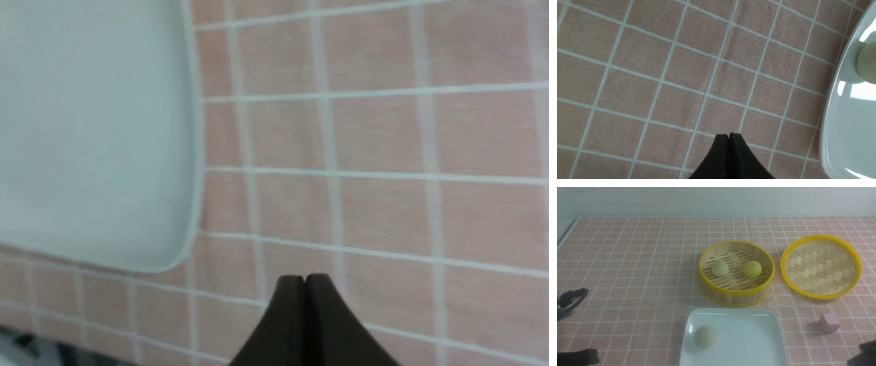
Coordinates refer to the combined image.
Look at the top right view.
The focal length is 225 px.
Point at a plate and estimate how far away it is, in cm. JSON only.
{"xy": [845, 129], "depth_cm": 28.0}
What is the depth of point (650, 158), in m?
0.220
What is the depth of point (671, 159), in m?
0.226
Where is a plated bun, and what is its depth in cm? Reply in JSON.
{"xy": [867, 66], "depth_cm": 25.9}
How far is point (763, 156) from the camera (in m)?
0.256
